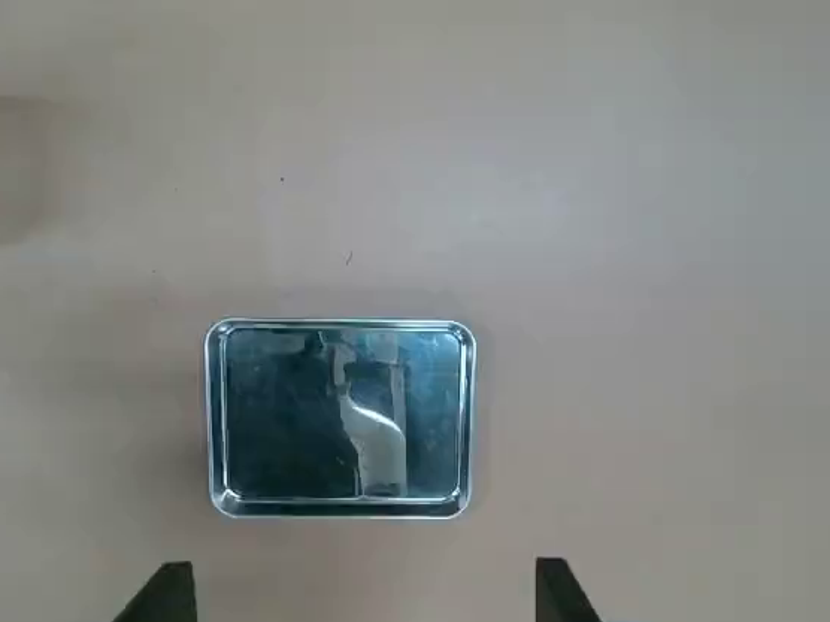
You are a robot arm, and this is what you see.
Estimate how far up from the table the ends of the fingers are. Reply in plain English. The drop is 431mm.
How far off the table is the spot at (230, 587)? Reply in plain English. Its height is 0mm.
